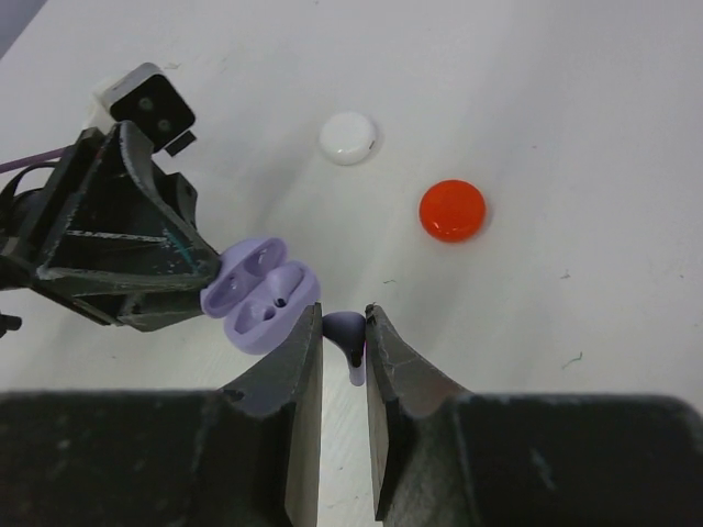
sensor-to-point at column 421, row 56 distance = 391 mm
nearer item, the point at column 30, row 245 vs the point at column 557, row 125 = The point at column 30, row 245
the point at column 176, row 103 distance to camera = 275 mm
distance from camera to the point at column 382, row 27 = 413 mm
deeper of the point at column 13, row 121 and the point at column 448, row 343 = The point at column 13, row 121
